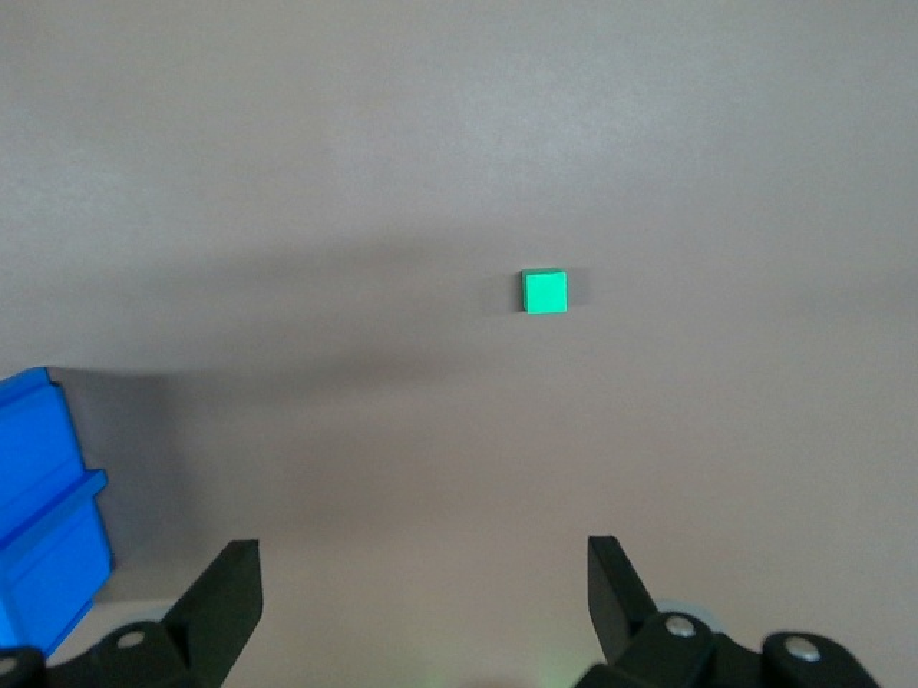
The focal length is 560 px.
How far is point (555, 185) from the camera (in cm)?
50.2
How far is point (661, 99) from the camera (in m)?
0.481
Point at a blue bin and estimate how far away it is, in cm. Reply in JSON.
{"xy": [55, 555], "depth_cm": 51.3}
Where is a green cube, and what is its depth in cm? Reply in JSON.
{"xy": [542, 285], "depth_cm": 49.6}
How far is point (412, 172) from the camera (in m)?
0.498
